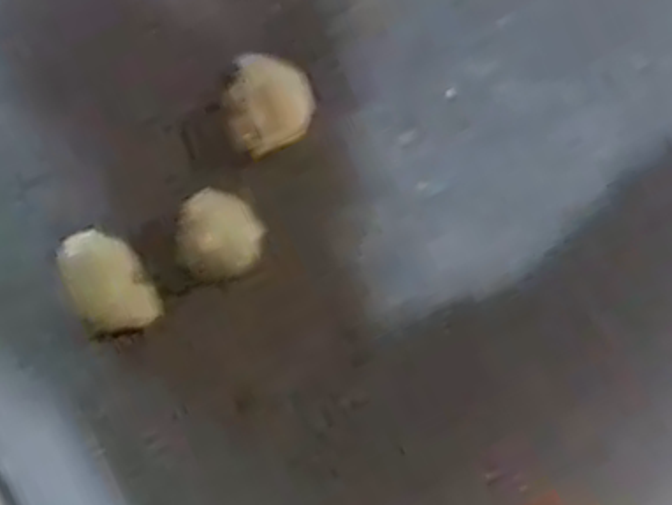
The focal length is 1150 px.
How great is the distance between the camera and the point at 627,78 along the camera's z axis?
0.62 meters

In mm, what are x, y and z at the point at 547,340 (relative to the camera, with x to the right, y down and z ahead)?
(105, 43, 575)

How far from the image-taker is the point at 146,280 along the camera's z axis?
56.1 cm

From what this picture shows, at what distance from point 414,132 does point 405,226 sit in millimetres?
49

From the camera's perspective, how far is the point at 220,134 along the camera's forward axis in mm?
585

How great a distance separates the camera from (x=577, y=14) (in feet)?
2.10

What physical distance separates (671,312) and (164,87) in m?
0.28

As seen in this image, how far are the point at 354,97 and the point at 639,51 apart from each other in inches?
6.38

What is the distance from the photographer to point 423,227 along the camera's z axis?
583 mm

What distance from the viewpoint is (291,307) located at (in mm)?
577

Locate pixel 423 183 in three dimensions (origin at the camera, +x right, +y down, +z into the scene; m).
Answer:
(0.044, -0.035, 0.588)

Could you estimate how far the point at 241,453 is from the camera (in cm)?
56.4

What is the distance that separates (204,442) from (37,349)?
3.69 inches

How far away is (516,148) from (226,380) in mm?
190

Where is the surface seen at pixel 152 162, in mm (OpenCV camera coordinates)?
(-93, -46, 582)

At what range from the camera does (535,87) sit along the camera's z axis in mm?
626

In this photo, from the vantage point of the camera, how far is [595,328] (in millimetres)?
578

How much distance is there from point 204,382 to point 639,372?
214 millimetres
